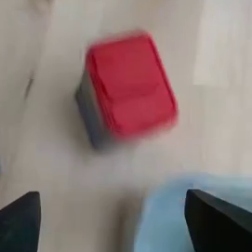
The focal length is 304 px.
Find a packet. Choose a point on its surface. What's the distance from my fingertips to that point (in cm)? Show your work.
Where the fingertips would meet: pixel (110, 208), depth ≈ 10.9 cm
Packet: pixel (128, 87), depth ≈ 16.9 cm
Forward = object depth − fingertip depth = 16.9 − 10.9 = 6.0 cm
Right of the fingertips ≈ 1.6 cm
Down from the fingertips ≈ -5.7 cm
Distance = √(forward² + right² + down²) = √(6.0² + 1.6² + (-5.7)²) = 8.4 cm
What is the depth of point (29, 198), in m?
0.099
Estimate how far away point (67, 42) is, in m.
0.274
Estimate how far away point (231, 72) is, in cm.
28.8
